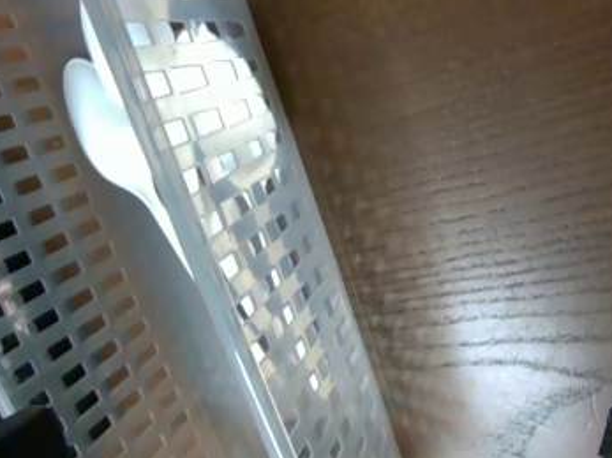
**How far into the scene is the surface at (434, 219), counting from the camera?**
0.218 m

**whats closer to the camera the surface at (92, 55) or the surface at (203, 46)**
the surface at (203, 46)

**Distance of the surface at (281, 175) from the lens?**
0.211 m

**If I'm looking through this camera, how far away is the surface at (179, 94)?**
0.162 m

**Distance from camera to the surface at (180, 224): does it exceed 0.2 m?**
no

**From the surface at (434, 219), how far is the surface at (92, 55)?**
0.159 m

**How far into the scene is the surface at (318, 92), counting from the camera?**
0.219 m

